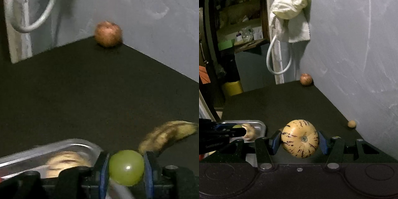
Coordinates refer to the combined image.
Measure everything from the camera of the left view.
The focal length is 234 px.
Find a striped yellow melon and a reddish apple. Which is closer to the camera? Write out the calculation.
Striped yellow melon: pixel (67, 161), depth ≈ 23.2 cm
Reddish apple: pixel (108, 33), depth ≈ 51.7 cm
Comparison: 23.2 < 51.7
Closer to the camera: striped yellow melon
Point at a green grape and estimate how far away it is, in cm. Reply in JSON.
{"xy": [126, 168], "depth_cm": 14.7}
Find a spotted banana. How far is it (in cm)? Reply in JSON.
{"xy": [170, 133], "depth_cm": 31.9}
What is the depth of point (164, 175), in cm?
11.4
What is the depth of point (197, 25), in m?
0.430
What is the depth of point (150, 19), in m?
0.498
